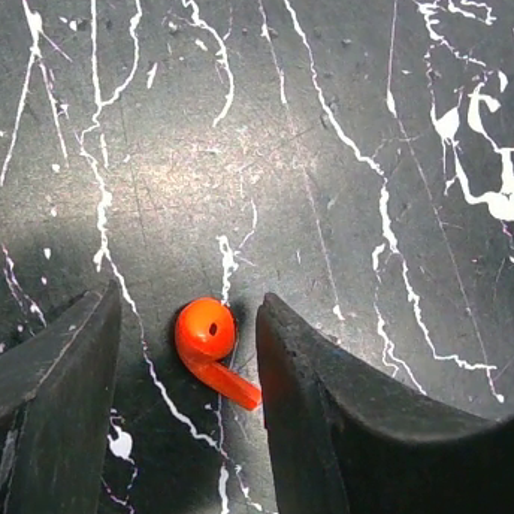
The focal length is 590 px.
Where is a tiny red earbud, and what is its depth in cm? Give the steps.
Position in the image: (205, 332)
Edges: (193, 302), (229, 397)
Span in pixels = sqrt((229 - 193)^2 + (397 - 302)^2) = 102 px
Actual span ≈ 2.7 cm
Depth = focal length * actual span / span in pixels = 590 * 2.7 / 102 = 15.6 cm
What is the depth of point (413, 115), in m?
0.172
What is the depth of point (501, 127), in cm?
17.9
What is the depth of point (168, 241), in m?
0.156
